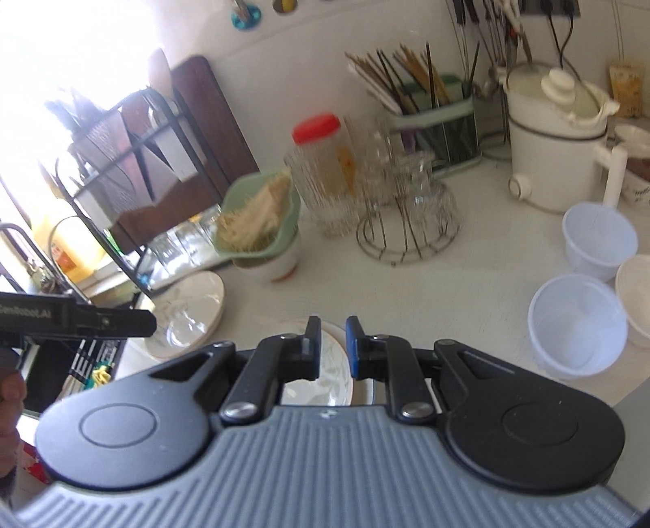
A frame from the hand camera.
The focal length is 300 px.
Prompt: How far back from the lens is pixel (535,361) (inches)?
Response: Around 9.4 in.

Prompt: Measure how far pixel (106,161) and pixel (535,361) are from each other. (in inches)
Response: About 26.3 in, straight-line.

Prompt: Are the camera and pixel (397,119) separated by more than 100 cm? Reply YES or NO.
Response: NO

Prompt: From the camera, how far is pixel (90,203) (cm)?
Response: Estimated at 42.5 cm.

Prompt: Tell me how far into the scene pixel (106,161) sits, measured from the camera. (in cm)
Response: Maybe 39.3 cm.

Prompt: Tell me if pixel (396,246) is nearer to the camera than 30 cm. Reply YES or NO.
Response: NO

